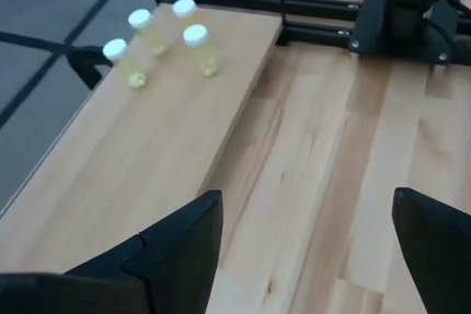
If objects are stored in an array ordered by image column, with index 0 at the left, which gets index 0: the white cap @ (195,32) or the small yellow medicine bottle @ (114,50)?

The small yellow medicine bottle.

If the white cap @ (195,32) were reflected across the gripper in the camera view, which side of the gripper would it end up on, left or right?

Right.

